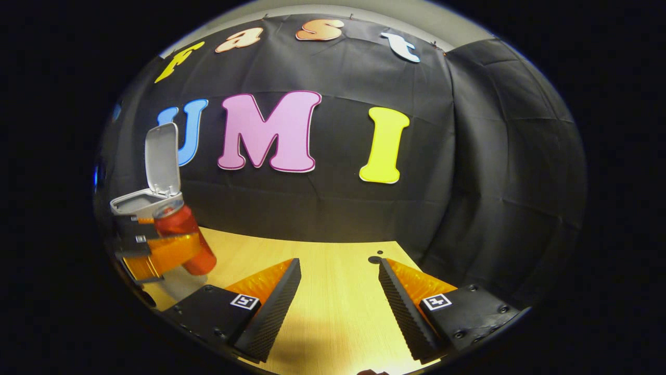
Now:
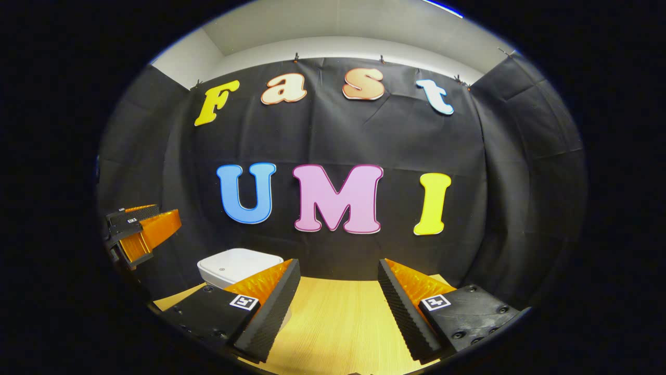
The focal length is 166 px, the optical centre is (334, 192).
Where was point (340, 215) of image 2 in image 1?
[266, 148]
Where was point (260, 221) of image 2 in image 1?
[186, 162]
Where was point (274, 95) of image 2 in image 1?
[229, 45]
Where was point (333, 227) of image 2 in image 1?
[258, 163]
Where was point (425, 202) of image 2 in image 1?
[374, 140]
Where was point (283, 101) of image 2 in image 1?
[234, 47]
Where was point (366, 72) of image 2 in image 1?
[327, 22]
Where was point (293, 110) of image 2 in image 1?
[240, 53]
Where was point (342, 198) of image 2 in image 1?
[269, 126]
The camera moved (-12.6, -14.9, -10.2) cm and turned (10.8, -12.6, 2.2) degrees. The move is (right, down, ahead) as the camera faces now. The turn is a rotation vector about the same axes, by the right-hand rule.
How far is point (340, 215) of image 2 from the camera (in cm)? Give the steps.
Match in image 1: (266, 148)
Lens distortion: too large to triangulate
Estimated depth ~ 62.4 cm
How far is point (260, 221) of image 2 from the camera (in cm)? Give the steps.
Match in image 1: (186, 162)
Lens distortion: too large to triangulate
Estimated depth ~ 66.4 cm
